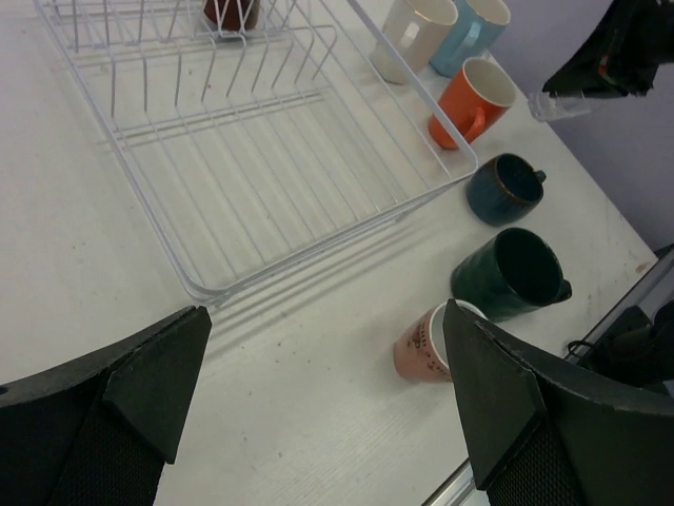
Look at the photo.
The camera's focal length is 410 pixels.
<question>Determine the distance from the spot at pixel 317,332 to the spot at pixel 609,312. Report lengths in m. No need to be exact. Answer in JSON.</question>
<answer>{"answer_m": 0.43}</answer>
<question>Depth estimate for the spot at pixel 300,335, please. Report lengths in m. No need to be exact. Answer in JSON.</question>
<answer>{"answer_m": 0.39}</answer>
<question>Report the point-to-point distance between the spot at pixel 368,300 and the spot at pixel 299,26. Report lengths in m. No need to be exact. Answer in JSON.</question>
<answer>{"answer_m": 0.41}</answer>
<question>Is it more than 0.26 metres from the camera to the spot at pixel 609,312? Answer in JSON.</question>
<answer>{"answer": true}</answer>
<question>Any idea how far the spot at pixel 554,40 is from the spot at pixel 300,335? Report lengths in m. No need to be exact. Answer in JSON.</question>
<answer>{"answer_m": 0.68}</answer>
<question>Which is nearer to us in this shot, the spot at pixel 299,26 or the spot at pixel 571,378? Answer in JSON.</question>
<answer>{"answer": "spot at pixel 571,378"}</answer>
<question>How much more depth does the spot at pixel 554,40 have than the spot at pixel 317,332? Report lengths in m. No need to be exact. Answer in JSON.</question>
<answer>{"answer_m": 0.31}</answer>
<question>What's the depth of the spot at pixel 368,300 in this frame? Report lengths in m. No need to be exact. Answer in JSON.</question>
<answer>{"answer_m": 0.43}</answer>
